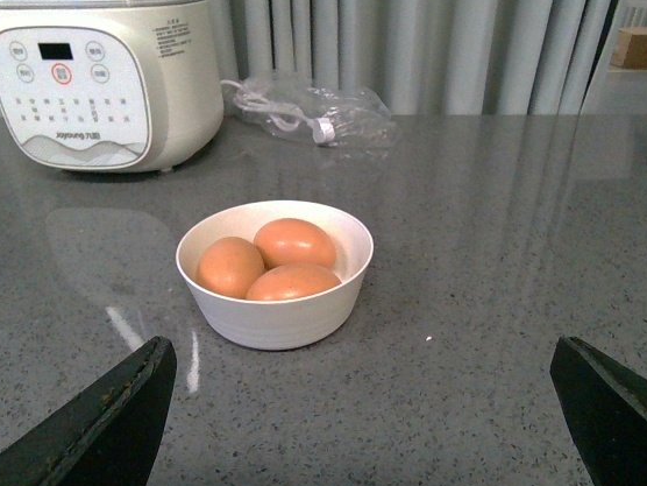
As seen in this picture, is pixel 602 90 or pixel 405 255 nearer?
pixel 405 255

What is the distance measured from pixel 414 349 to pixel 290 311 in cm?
8.1

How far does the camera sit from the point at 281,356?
26.4 cm

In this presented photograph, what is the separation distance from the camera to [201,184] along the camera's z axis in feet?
1.574

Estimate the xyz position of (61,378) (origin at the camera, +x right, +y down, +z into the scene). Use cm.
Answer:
(-14.3, 7.4, 24.9)

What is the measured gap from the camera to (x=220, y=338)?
0.908 feet

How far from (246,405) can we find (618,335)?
0.730 ft

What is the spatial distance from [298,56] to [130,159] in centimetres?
32.6

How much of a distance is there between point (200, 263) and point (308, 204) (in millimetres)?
87

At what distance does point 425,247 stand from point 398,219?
5.1 centimetres

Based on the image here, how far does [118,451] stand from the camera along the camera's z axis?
78mm

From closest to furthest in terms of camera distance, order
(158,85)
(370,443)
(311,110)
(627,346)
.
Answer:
1. (370,443)
2. (627,346)
3. (158,85)
4. (311,110)

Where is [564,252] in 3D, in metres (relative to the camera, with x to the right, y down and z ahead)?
(0.187, 0.007, 0.360)

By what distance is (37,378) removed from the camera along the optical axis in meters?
0.249

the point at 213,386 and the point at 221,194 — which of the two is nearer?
the point at 213,386

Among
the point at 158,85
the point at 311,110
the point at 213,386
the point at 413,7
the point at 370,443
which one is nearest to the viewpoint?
the point at 370,443

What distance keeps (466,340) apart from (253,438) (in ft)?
0.443

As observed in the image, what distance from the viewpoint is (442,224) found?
1.320 feet

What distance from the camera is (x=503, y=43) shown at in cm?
68.7

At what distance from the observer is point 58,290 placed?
32.0 centimetres

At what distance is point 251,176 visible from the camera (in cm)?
49.9

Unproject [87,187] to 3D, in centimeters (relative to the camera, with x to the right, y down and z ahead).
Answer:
(-24.6, -5.8, 47.9)

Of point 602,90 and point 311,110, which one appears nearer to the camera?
point 311,110
